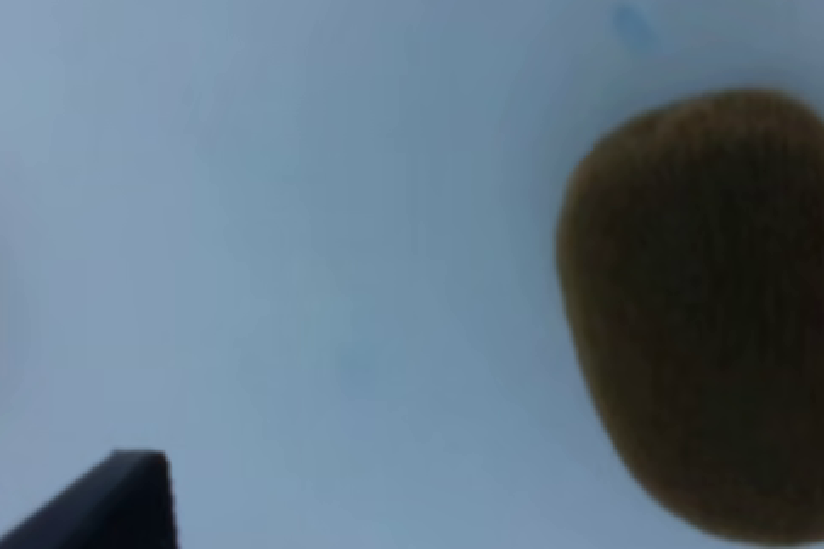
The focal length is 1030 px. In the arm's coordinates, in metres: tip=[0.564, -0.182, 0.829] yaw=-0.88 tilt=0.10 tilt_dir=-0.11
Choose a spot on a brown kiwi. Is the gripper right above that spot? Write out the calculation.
Brown kiwi: at (739, 310)
Going straight down, the gripper lands at: (453, 235)
Offset right in the image ≈ 0.053 m
Offset up in the image ≈ -0.010 m
Image right, in the arm's axes = (cos(yaw), sin(yaw)) = (cos(-0.88), sin(-0.88)) = (0.637, -0.771)
Image up, in the arm's axes = (-sin(yaw), cos(yaw)) = (0.771, 0.637)
Move = offset right × image right + offset up × image up = 0.053 × (0.637, -0.771) + (-0.010) × (0.771, 0.637) = (0.026, -0.047) m
Goal = tip + move = (0.564, -0.182) + (0.026, -0.047) = (0.590, -0.229) m
Distance to move = √(0.026² + (-0.047)²) = 0.054 m
Lined up (within 0.02 m)? 0.054 ≥ 0.02, so no
